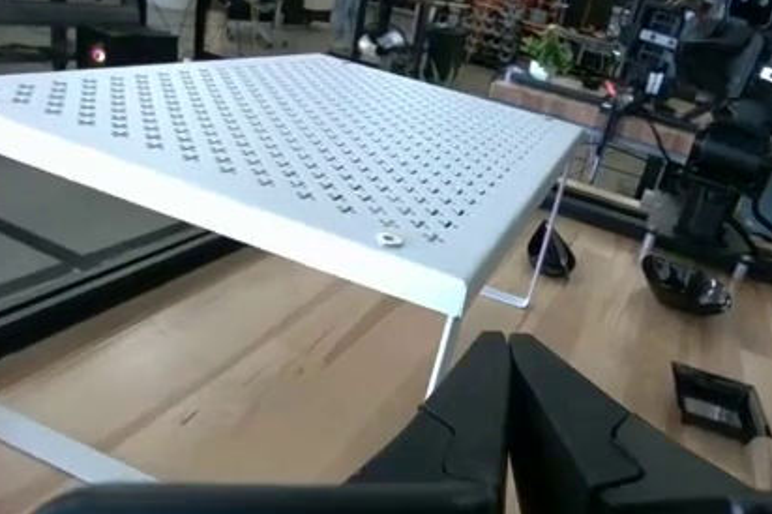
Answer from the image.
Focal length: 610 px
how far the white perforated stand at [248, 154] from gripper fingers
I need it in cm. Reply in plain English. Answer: From the fingertips, the distance to the white perforated stand at [248, 154] comes to 17.2 cm.
